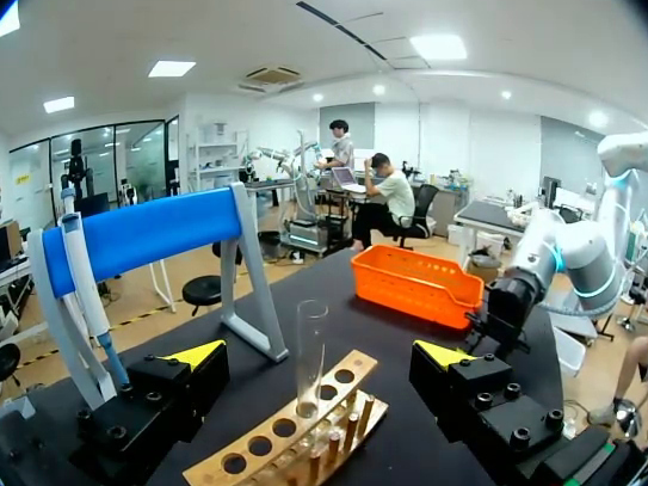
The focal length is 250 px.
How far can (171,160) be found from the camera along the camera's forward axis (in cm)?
481.0

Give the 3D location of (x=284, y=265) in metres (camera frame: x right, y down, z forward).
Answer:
(-0.408, 0.235, 2.604)

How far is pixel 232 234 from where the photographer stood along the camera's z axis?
0.323 metres

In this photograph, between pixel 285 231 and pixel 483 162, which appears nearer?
pixel 285 231

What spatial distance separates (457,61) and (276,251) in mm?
3466

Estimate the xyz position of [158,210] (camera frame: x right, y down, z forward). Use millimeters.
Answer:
(-190, -39, 245)

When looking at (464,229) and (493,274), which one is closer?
(464,229)

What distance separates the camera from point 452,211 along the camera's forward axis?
3.469 metres

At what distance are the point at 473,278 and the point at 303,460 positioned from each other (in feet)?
1.700

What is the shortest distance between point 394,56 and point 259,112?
10.894ft

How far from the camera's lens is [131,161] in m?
4.127

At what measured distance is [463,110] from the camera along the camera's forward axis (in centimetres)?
395.9

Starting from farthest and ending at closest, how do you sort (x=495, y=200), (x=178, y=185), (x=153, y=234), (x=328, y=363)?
(x=178, y=185)
(x=495, y=200)
(x=328, y=363)
(x=153, y=234)

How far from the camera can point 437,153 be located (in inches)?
179.51

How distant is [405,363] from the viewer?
368 millimetres

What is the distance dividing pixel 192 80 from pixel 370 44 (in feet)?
9.334

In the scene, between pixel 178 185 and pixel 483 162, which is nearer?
pixel 483 162

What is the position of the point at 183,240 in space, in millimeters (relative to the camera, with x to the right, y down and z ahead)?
(-167, -4, 269)

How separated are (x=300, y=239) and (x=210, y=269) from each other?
3.478ft

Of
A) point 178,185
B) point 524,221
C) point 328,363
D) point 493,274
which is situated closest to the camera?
point 328,363

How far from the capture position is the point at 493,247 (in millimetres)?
2518

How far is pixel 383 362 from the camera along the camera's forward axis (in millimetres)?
375

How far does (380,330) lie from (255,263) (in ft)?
0.885
